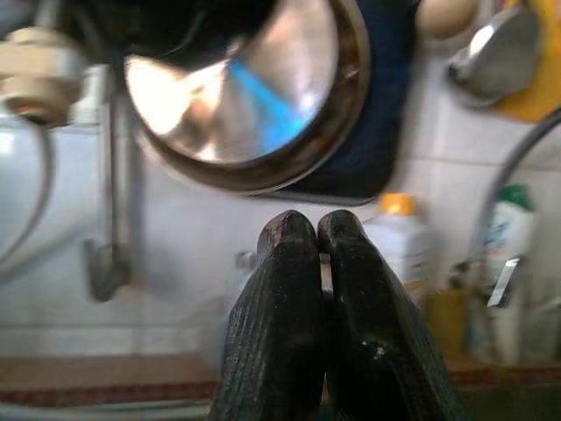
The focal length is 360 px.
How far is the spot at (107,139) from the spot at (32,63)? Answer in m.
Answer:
0.175 metres
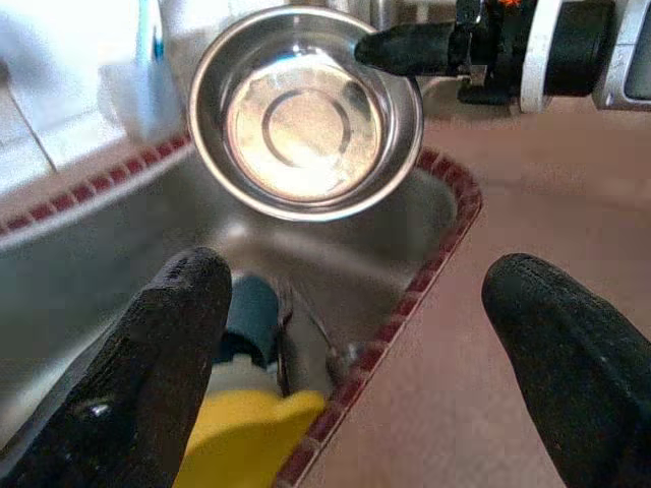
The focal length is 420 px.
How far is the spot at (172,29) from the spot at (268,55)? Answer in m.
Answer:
0.292 metres
